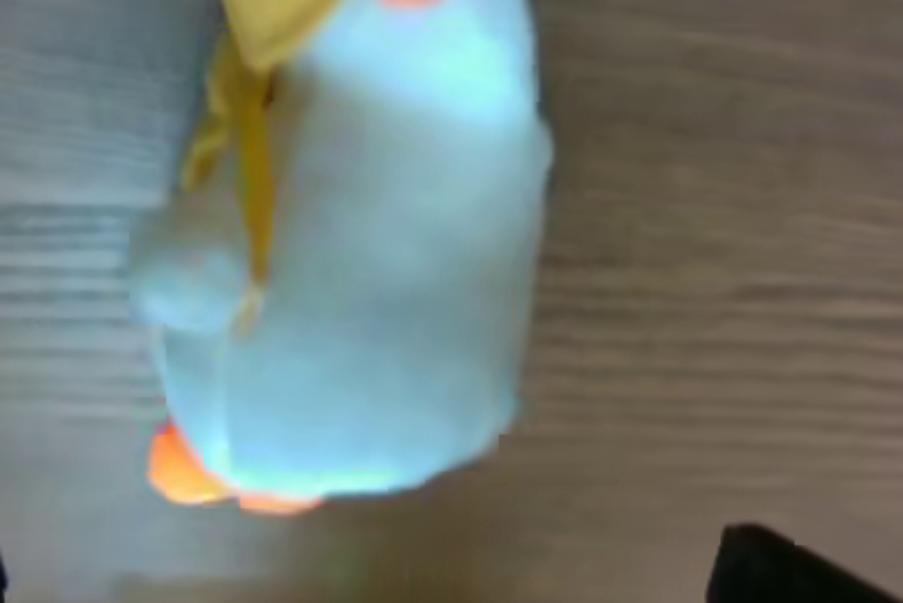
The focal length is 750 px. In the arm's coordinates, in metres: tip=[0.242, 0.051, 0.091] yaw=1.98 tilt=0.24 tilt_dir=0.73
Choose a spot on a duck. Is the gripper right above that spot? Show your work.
Duck: at (338, 248)
Where the gripper would land: (324, 330)
Error right in the picture ~ 0.003 m
Error up in the picture ~ 0.014 m
Picture right, in the arm's axes = (cos(yaw), sin(yaw)) = (cos(1.98), sin(1.98)) = (-0.398, 0.917)
Picture up, in the arm's axes = (-sin(yaw), cos(yaw)) = (-0.917, -0.398)
Move = error right * picture right + error up * picture up = 0.003 * (-0.398, 0.917) + 0.014 * (-0.917, -0.398) = (-0.014, -0.003) m
New position = tip + move = (0.242, 0.051) + (-0.014, -0.003) = (0.228, 0.048) m
Length of the move = sqrt((-0.014)**2 + (-0.003)**2) = 0.014 m
Lined up (within 0.02 m)? 0.014 < 0.02, so yes
